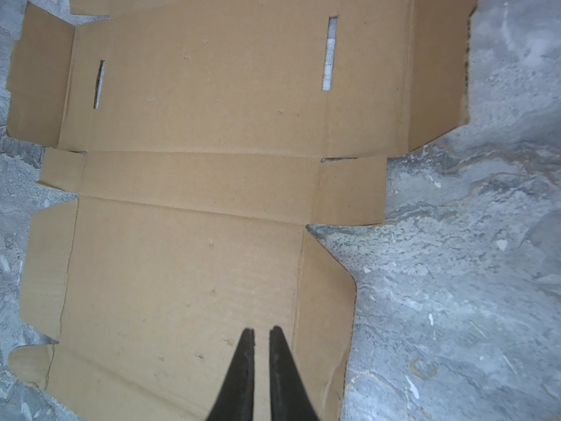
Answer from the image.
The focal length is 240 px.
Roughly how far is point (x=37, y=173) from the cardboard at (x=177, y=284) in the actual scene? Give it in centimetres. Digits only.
27.3
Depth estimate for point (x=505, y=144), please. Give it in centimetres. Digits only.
15.5
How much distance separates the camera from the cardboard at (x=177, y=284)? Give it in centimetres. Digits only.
21.3
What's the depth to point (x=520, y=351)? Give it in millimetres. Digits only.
146
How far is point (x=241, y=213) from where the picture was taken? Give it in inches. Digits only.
7.9
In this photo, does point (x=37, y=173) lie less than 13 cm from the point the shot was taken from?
no
